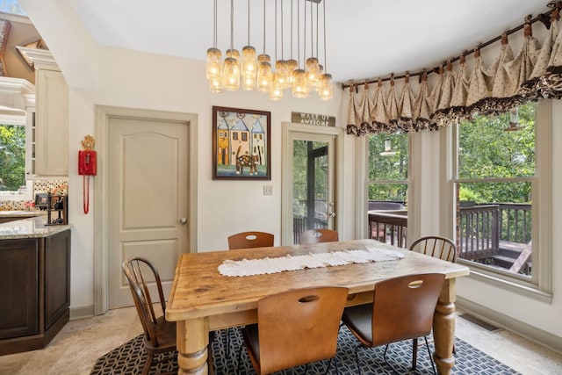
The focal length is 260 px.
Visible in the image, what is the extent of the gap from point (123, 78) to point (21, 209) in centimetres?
277

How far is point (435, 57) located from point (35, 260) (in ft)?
14.1

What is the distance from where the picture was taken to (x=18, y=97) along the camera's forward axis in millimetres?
3385

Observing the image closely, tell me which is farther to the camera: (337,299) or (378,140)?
(378,140)

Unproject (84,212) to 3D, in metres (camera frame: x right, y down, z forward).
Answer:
(-1.95, 0.24, 2.57)

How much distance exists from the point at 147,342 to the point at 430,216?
3187 mm

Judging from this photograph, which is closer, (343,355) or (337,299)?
(337,299)

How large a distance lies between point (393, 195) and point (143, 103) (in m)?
3.27

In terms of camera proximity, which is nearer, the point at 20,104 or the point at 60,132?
the point at 60,132

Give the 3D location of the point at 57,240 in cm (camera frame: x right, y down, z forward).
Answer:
(-198, 47, 229)

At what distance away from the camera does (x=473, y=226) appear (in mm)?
2887

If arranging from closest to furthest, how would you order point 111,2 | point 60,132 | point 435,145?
point 111,2 → point 60,132 → point 435,145

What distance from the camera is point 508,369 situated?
186 centimetres

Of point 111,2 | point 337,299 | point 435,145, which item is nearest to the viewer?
point 337,299

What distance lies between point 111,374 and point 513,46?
13.8ft

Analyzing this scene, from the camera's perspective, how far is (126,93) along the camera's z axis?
2697mm

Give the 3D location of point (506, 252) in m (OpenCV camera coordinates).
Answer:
(2.26, 0.65, 2.59)

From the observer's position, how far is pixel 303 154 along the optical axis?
3.53 metres

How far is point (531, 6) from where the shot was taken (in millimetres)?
2025

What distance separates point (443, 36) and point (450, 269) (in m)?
2.15

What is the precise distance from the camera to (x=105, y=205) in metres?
2.68

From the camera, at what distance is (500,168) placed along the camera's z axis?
2.58m

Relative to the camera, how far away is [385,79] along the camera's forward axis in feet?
10.9
